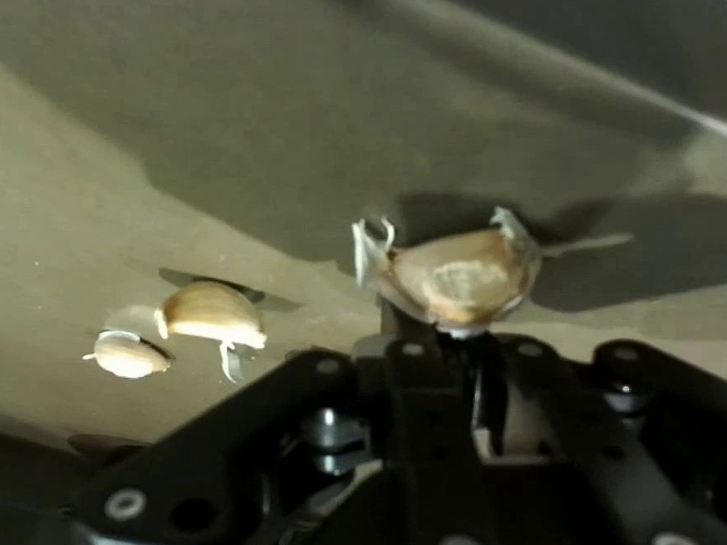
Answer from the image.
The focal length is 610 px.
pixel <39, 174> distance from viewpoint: 15.4 cm
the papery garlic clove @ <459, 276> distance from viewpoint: 13.7 cm
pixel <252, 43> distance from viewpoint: 10.7 cm
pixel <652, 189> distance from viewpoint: 12.2 cm
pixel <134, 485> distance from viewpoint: 8.6 cm
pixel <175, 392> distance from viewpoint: 29.9 cm
